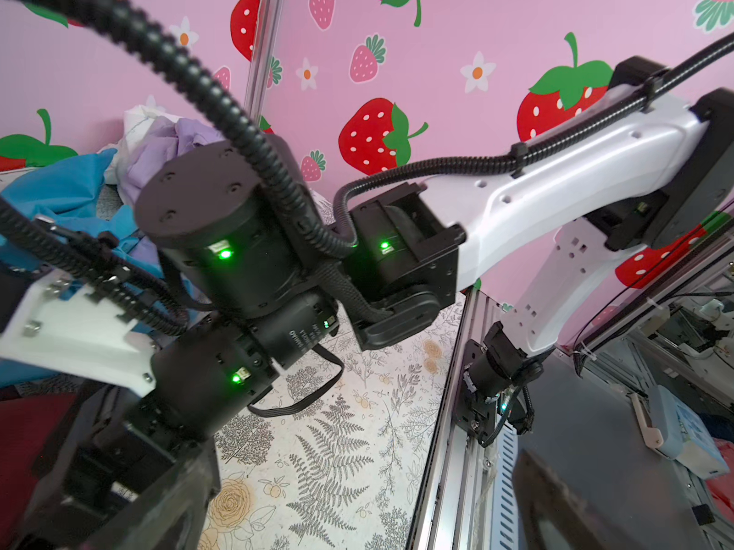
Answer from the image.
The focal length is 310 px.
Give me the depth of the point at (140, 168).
429 mm.
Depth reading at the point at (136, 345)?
162 mm.
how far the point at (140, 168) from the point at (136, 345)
370 mm.
